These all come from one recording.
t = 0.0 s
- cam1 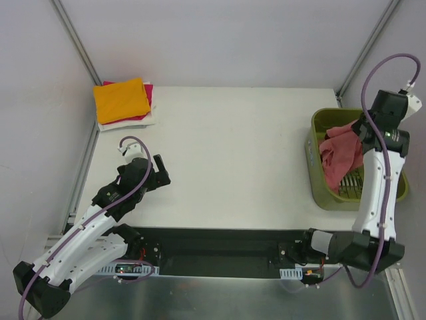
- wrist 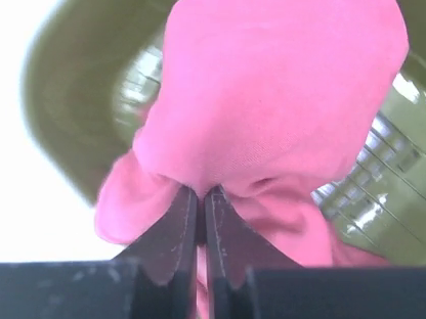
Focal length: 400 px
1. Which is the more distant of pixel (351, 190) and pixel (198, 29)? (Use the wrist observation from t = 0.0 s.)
pixel (351, 190)
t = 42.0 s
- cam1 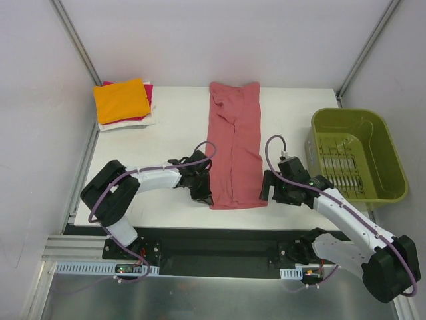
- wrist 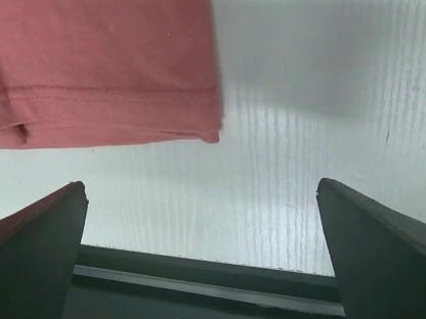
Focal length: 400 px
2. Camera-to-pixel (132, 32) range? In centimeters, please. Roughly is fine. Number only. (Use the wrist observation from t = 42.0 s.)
19
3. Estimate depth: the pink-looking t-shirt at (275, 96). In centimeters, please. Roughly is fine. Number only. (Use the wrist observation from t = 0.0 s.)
15
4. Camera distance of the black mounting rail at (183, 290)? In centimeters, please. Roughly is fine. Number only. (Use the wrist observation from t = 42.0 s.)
27
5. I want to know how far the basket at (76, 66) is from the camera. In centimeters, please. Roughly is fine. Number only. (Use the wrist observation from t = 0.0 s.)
35
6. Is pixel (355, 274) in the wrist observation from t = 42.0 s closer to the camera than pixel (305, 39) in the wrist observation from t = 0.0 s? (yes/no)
Yes
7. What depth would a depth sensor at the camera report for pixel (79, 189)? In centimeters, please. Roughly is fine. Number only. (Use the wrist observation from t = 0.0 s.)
29
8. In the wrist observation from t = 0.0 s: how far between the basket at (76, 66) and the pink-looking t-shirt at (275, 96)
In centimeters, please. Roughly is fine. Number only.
25
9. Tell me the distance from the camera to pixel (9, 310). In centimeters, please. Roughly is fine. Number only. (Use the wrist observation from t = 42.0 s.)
9
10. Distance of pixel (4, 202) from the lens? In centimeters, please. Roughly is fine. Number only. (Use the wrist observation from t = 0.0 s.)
49
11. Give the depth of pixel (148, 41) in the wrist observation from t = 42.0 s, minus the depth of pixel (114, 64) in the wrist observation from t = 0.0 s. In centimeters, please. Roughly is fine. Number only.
-21
